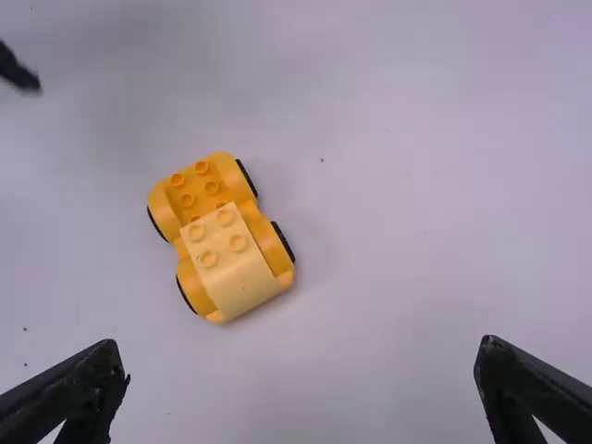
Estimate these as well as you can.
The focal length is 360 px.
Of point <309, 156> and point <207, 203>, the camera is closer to point <207, 203>.
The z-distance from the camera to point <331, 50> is 27.2 cm.
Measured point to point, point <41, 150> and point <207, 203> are 15.3 cm apart.
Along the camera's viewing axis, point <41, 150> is 26.1 cm out.
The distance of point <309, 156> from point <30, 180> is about 19.6 cm.
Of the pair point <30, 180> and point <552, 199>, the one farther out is point <30, 180>.
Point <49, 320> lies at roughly 21.2 cm from the camera.
